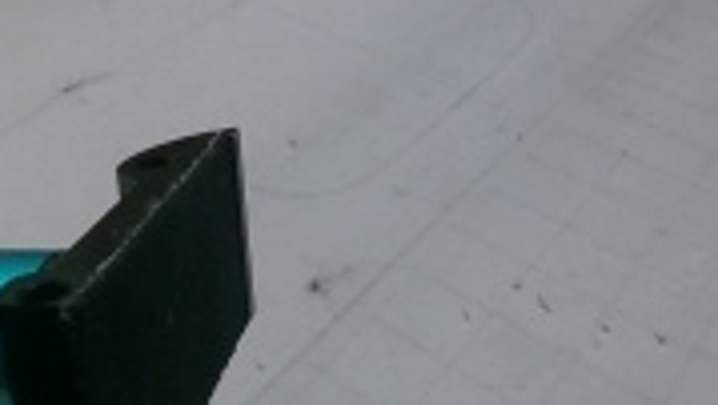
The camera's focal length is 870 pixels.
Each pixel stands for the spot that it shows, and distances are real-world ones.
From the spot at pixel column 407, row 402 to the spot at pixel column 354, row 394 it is 12 mm.
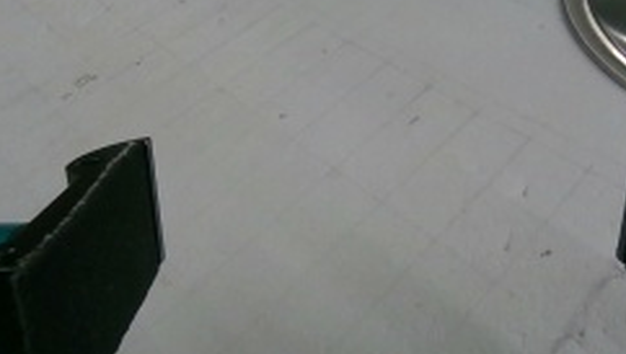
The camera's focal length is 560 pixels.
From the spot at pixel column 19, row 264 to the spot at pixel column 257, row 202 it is 112 mm.
